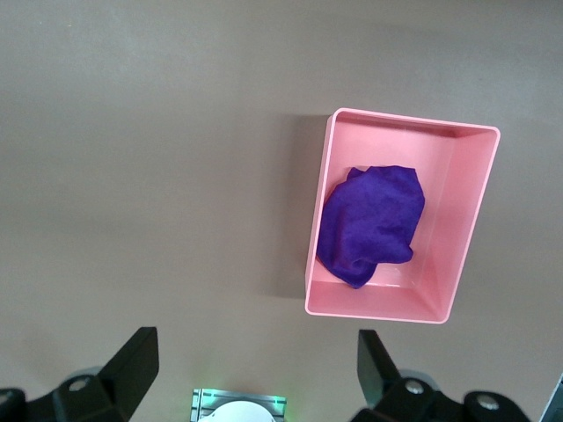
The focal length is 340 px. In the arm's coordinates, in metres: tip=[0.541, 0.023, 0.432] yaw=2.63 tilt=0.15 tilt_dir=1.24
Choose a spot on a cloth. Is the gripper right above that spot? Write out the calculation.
Cloth: pixel (370, 217)
Going straight down, the gripper lands at: (267, 181)
Offset right in the image ≈ 0.174 m
Offset up in the image ≈ -0.061 m
Image right, in the arm's axes = (cos(yaw), sin(yaw)) = (cos(2.63), sin(2.63)) = (-0.872, 0.490)
Image up, in the arm's axes = (-sin(yaw), cos(yaw)) = (-0.490, -0.872)
Move = offset right * image right + offset up * image up = 0.174 * (-0.872, 0.490) + (-0.061) * (-0.490, -0.872) = (-0.122, 0.138) m
Target = tip + move = (0.541, 0.023) + (-0.122, 0.138) = (0.419, 0.161) m
Length of the move = sqrt((-0.122)^2 + 0.138^2) = 0.184 m
Lined up (within 0.02 m)? 0.184 >= 0.02, so no
